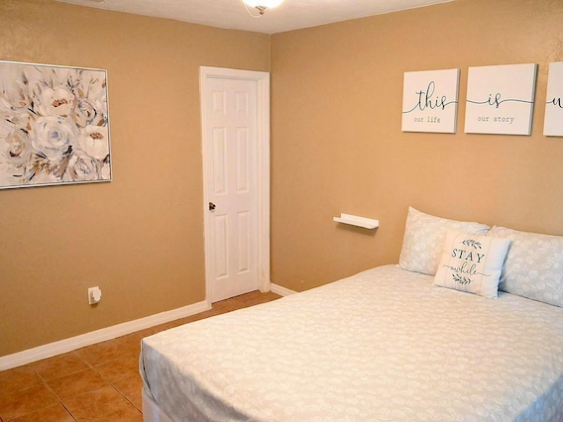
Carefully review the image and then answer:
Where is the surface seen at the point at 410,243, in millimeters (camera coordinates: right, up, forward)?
(869, -216, 3190)

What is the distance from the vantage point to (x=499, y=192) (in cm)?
296

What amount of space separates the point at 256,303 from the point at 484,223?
7.06 feet

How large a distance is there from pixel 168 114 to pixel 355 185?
157cm

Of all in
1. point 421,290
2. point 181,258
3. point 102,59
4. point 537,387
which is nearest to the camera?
point 537,387

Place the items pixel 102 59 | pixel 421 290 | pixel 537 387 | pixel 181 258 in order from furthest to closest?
pixel 181 258 → pixel 102 59 → pixel 421 290 → pixel 537 387

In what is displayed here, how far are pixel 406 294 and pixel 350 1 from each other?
1892 millimetres

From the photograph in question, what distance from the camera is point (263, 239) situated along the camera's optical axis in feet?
15.0

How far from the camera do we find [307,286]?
4.32 m

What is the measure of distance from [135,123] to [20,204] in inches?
38.3

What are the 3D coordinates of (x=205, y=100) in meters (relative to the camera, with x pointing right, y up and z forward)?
(-0.63, 0.91, 3.97)

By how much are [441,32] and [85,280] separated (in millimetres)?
3021

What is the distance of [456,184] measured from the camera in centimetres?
316

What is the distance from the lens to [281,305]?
2655 mm

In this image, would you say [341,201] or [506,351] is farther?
[341,201]

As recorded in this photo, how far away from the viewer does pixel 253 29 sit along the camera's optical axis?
405 cm

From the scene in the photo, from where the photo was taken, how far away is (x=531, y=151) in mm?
2788

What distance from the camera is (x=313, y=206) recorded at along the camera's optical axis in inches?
163

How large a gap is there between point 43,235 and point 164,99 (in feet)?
4.35

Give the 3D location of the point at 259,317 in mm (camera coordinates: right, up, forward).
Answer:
(-116, -555, 2493)

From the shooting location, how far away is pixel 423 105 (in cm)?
324

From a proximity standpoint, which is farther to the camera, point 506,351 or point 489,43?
point 489,43

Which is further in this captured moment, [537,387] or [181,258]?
[181,258]
